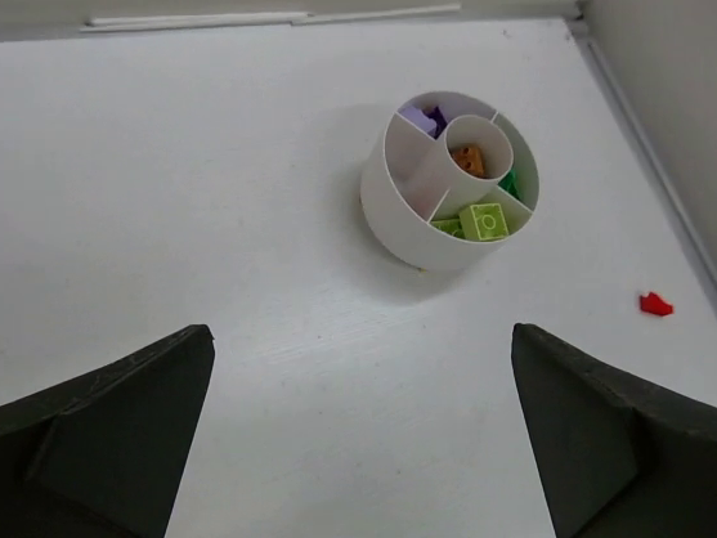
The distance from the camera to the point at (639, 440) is 7.6 centimetres.
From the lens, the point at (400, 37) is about 58.6 centimetres away.
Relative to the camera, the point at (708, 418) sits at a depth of 7.4 centimetres.
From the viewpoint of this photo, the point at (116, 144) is 44.8 centimetres away.
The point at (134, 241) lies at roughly 42.4 centimetres from the camera.
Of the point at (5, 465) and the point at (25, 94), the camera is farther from the point at (25, 94).
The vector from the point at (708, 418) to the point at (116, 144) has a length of 47.7 centimetres.
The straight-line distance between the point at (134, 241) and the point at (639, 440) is 42.0 centimetres.
